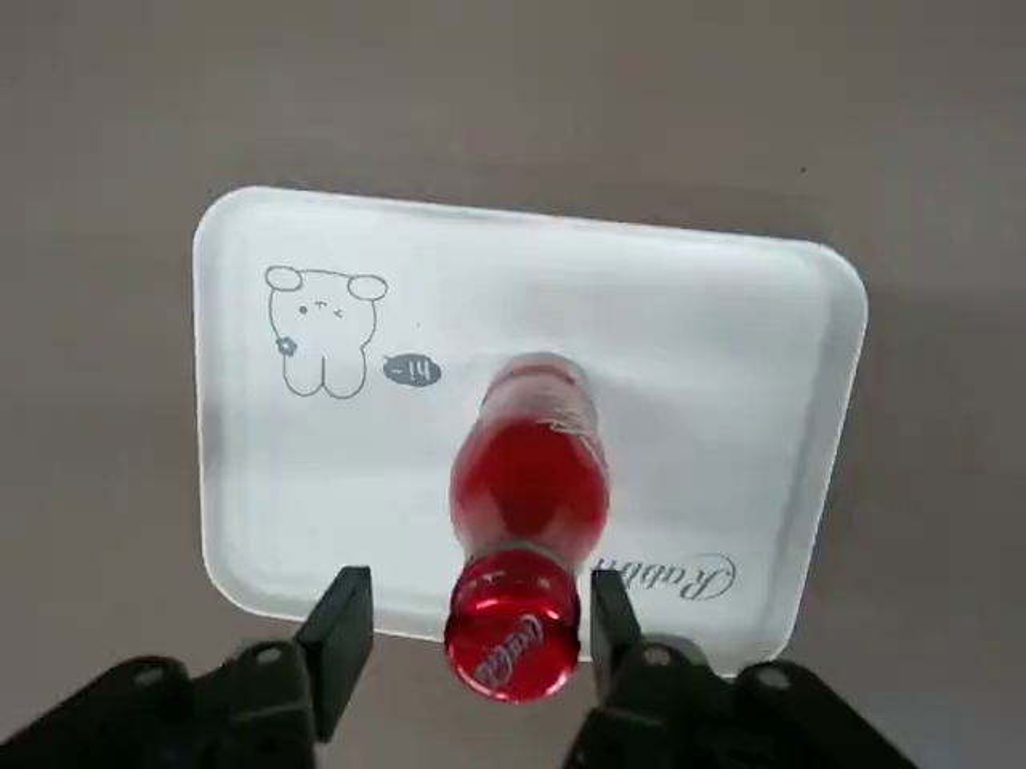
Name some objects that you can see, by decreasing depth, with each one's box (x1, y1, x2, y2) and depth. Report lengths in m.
- white rectangular tray: [194, 187, 867, 674], 0.302 m
- red Coca-Cola bottle: [444, 352, 609, 702], 0.169 m

